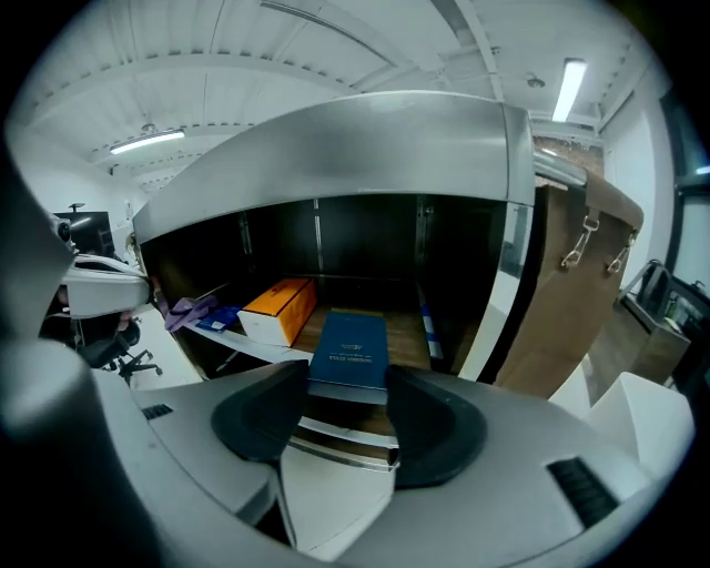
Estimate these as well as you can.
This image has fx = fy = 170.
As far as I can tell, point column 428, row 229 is 47.8 cm from the camera.
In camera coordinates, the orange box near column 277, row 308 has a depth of 26.5 cm.
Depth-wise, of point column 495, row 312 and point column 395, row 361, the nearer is point column 495, row 312.
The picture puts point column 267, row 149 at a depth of 10.9 cm.
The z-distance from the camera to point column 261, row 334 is 27.3 cm.
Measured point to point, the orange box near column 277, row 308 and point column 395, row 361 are 21.1 cm apart.
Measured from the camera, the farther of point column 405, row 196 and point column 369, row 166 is point column 405, row 196.
